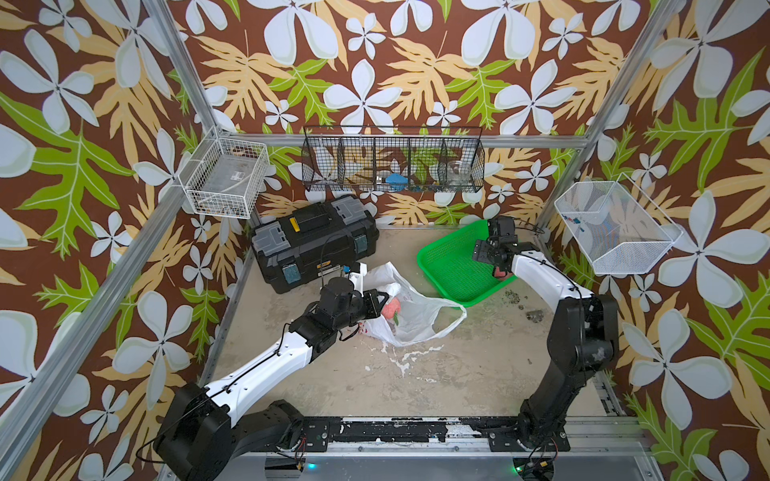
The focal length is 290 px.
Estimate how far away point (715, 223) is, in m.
0.58
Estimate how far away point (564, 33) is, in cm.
74.5
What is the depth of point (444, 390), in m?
0.83
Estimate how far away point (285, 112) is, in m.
0.90
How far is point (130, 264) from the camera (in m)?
0.59
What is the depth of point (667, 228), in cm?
68.6
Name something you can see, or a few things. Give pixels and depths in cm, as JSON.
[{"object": "black tool case", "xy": [291, 252], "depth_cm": 92.0}, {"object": "blue object in rear basket", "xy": [397, 181], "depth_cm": 96.1}, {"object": "black base rail", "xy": [499, 434], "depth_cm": 75.5}, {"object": "black wire basket", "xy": [361, 158], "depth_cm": 99.5}]
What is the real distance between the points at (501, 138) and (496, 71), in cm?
21.6
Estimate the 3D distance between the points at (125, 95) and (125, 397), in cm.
63.6
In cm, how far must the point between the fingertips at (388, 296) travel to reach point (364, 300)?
10.3
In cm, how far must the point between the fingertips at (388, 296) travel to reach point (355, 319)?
14.0
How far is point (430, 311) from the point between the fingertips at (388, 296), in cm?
17.1
